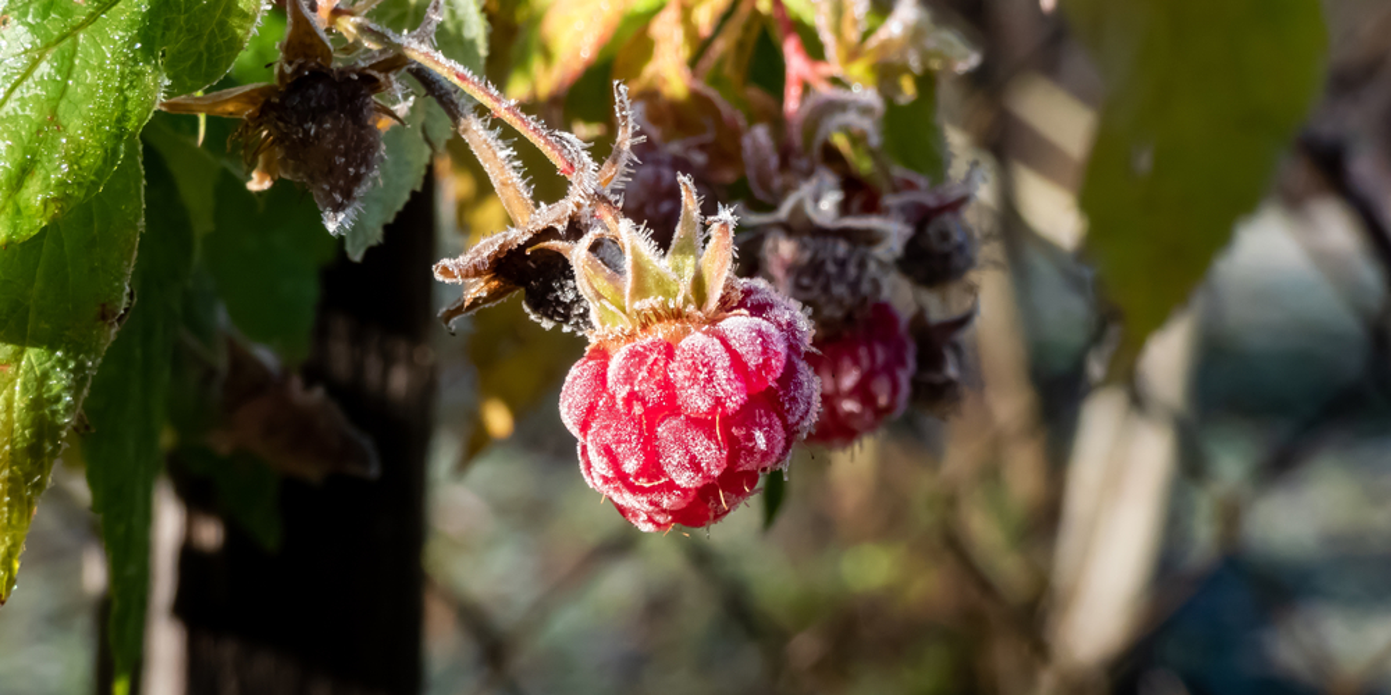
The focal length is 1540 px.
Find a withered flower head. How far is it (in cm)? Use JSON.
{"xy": [537, 223], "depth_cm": 10.8}
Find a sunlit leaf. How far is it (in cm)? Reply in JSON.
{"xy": [137, 410], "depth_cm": 12.6}
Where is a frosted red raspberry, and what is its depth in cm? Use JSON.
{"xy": [694, 409], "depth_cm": 10.9}
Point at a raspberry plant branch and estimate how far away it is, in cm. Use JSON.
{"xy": [472, 86], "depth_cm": 10.6}
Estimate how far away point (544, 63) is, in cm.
14.4
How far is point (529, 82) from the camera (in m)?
0.144
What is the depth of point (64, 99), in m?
0.096
